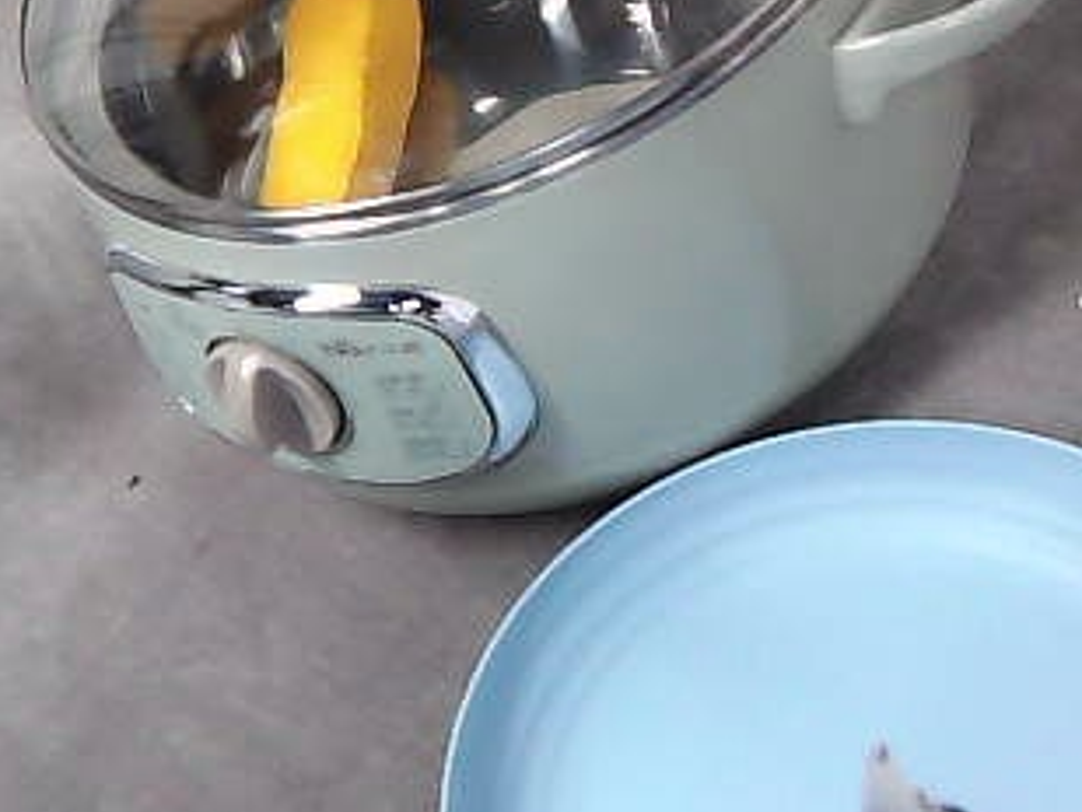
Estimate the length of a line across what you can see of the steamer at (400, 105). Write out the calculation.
True size ~ 24.7 cm
Edges: (29, 105), (971, 105)
Size in pixels = 971 - 29 = 942 px
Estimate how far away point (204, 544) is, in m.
0.50
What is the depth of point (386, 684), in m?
0.44
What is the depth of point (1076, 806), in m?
0.36
